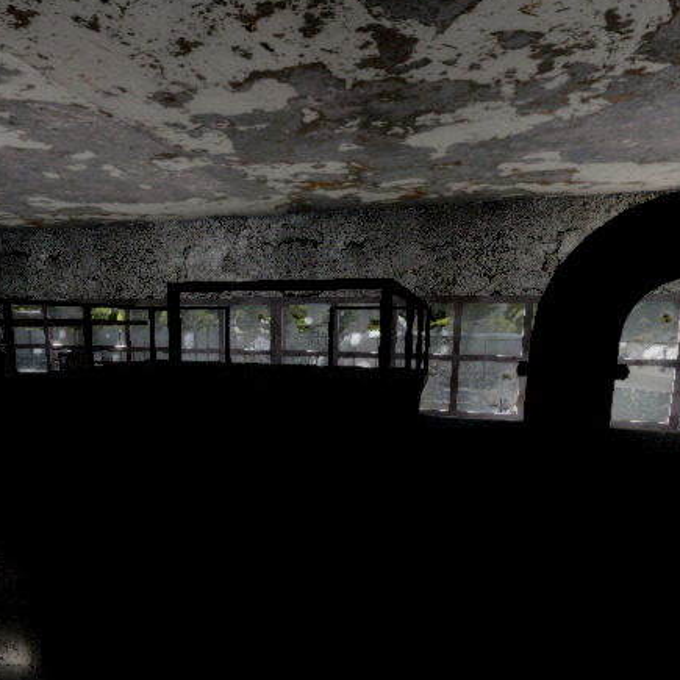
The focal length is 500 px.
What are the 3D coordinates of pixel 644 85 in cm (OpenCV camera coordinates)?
(300, -250, 572)

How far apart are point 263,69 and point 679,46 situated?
12.0 ft

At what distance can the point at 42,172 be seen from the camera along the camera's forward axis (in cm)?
809

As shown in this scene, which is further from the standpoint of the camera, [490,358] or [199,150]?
[490,358]

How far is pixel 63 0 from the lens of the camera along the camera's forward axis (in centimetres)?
393

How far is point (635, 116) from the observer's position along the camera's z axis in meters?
6.52

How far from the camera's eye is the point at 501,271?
10489mm

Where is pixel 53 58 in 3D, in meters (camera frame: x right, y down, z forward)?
(-2.66, -2.56, 4.72)

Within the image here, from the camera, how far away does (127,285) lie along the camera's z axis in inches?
486

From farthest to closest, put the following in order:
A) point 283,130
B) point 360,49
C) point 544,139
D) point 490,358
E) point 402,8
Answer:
point 490,358 → point 544,139 → point 283,130 → point 360,49 → point 402,8

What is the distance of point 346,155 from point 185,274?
589cm

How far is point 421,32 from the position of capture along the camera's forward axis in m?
4.58

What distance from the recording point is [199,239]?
11886 mm

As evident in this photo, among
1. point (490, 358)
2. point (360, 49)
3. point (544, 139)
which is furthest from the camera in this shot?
point (490, 358)

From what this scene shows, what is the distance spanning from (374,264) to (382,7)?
6.88 meters

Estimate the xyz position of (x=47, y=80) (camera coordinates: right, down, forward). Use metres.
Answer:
(-2.96, -2.58, 5.12)

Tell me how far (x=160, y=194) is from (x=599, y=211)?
26.8 feet

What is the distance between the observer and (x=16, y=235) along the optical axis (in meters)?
13.0

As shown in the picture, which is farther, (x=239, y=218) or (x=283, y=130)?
(x=239, y=218)

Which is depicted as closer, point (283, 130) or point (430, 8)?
point (430, 8)

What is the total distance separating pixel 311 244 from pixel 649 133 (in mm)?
6193

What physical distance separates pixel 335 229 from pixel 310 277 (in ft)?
3.75

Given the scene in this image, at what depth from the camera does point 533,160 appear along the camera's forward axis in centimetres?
805
